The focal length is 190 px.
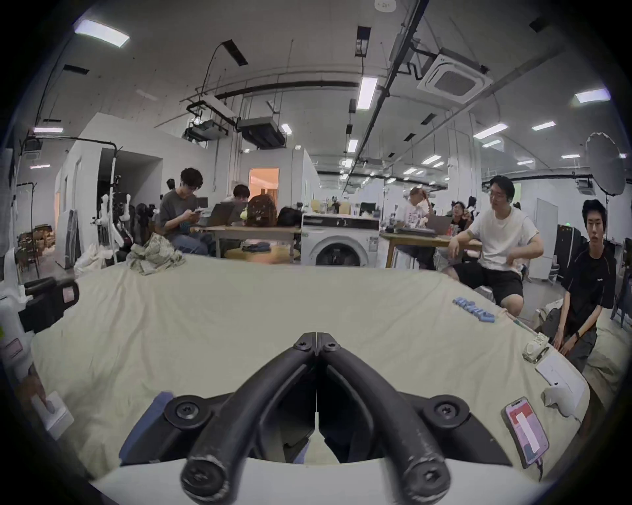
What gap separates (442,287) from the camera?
28.85 inches

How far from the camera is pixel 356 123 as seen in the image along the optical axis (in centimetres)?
598.8

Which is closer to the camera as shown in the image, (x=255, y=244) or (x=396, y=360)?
(x=396, y=360)

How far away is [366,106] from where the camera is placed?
128.91 inches

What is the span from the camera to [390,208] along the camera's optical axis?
7.057 metres

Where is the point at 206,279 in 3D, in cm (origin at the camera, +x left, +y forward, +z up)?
(46.8, 71.0, -11.4)

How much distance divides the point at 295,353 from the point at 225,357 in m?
0.327

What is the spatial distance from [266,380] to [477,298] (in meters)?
0.912

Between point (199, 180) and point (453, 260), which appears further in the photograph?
point (453, 260)

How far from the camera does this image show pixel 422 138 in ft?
18.319

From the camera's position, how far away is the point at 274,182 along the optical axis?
19.789ft

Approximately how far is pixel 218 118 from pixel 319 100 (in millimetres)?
3394

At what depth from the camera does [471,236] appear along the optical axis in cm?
115.6

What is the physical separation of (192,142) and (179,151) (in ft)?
2.213

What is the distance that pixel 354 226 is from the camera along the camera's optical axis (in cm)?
133.4

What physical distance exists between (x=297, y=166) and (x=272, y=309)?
6209mm

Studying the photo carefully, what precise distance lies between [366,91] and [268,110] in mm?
4170

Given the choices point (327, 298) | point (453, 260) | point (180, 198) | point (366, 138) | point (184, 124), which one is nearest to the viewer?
point (327, 298)

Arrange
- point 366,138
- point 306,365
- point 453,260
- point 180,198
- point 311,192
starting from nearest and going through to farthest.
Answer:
1. point 306,365
2. point 180,198
3. point 453,260
4. point 366,138
5. point 311,192

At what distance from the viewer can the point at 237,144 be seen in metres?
5.456

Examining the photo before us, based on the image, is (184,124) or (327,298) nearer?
(327,298)

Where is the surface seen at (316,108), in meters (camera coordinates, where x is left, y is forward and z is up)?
(-0.025, 5.408, 5.151)

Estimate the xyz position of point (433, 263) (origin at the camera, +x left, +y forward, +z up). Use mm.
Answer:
(-1446, 2020, -138)
